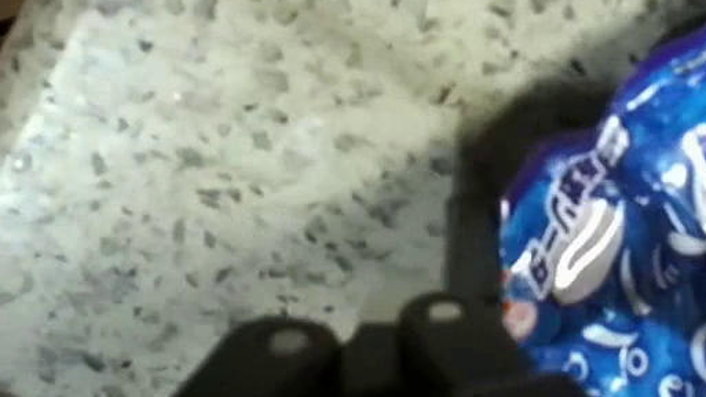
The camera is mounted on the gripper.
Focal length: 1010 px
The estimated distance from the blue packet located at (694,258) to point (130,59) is 0.097 m.
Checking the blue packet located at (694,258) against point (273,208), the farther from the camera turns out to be point (273,208).
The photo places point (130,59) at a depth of 0.171 m.
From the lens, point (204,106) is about 0.173 m away.
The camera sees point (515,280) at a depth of 0.155 m.
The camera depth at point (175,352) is 0.186 m.
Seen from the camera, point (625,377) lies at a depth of 0.155 m.
